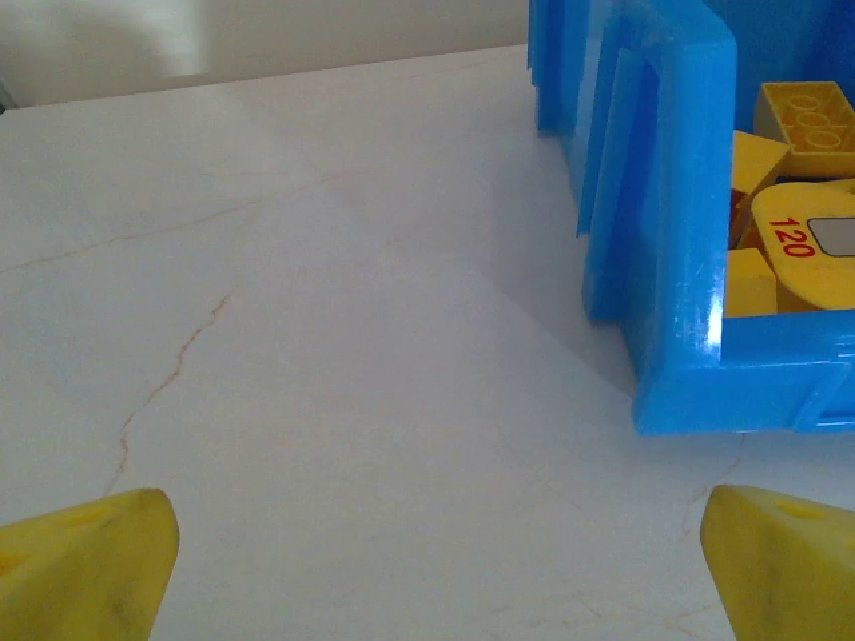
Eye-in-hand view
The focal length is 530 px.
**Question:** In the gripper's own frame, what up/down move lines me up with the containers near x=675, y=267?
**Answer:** The gripper should go 0.033 metres up.

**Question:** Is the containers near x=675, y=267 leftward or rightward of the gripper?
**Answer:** The containers near x=675, y=267? right.

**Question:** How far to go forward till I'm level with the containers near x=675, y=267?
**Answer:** The containers near x=675, y=267 is 0.038 metres ahead.

